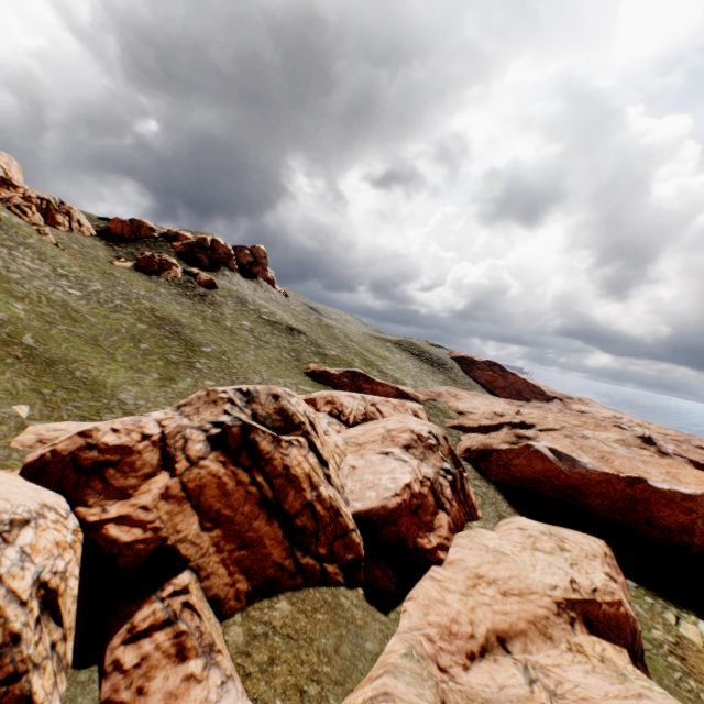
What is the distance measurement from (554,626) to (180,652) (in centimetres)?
1987

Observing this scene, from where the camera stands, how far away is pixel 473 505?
2995cm

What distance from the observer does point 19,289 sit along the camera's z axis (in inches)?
1245

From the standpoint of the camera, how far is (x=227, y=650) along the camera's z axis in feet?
46.4

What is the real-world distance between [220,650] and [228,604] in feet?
7.81

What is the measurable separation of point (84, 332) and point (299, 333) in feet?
102

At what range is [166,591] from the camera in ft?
46.2

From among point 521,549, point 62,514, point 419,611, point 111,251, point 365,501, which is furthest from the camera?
point 111,251

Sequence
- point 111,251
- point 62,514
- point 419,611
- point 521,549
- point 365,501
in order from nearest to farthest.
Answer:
point 62,514, point 419,611, point 365,501, point 521,549, point 111,251

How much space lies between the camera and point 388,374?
6041 cm

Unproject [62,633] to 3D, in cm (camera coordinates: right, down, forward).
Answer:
(-959, 929, 1164)

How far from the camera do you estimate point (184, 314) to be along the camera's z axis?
1815 inches

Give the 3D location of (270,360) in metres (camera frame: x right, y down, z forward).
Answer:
(-10.64, 1.07, 45.72)

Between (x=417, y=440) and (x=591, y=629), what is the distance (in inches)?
599

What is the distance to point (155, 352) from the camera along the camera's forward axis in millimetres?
34250

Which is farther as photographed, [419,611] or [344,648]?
[419,611]

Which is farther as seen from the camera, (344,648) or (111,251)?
(111,251)

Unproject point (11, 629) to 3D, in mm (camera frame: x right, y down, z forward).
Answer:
(-9241, 7539, 9555)

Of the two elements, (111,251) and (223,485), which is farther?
(111,251)

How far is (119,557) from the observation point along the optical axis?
1409 centimetres

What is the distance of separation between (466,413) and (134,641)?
49.6 metres

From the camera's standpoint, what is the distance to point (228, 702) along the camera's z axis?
12117 mm

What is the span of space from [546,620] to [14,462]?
2991 centimetres
